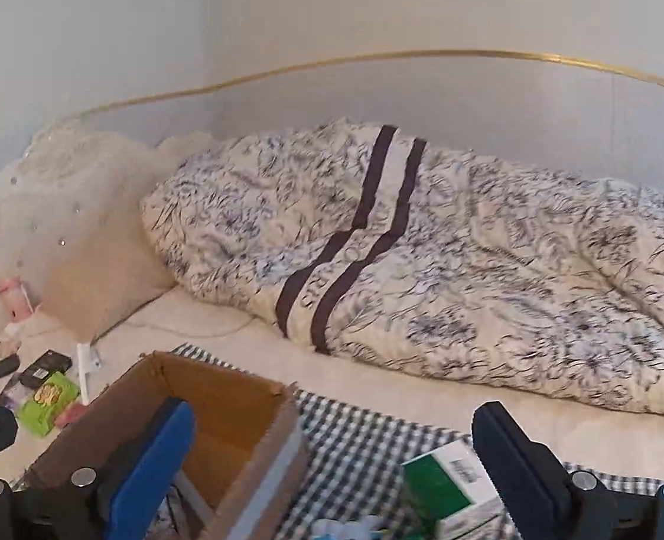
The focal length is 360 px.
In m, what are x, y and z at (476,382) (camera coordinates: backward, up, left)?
(-0.517, -0.172, -0.226)

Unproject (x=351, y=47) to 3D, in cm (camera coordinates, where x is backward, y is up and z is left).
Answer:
(-119.4, 84.5, -7.0)

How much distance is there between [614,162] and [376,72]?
88.3cm

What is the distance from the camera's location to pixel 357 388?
0.559 metres

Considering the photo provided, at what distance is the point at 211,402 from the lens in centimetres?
42.9

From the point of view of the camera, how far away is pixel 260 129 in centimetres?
153.7

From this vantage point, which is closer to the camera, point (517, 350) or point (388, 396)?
point (517, 350)

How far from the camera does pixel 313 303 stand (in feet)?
2.247

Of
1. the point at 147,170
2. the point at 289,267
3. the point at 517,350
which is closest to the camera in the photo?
the point at 517,350

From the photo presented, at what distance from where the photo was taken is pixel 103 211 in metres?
1.156

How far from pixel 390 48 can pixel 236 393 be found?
4.044 ft

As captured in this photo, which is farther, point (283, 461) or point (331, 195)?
point (331, 195)

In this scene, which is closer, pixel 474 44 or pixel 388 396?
pixel 388 396

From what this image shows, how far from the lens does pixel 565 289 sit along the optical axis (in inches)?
23.16

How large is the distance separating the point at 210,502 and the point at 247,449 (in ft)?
0.314

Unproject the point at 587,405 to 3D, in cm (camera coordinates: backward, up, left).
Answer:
(-43.2, -20.0, -39.6)

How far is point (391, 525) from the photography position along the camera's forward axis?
1.091 ft

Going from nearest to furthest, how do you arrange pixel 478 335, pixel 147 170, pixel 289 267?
pixel 478 335, pixel 289 267, pixel 147 170

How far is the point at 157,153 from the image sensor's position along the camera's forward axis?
137.7 centimetres

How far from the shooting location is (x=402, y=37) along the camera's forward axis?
1086 millimetres

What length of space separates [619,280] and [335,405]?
0.571m

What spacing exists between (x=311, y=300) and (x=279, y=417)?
37.1 centimetres

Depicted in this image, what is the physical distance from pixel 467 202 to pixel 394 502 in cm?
72.0
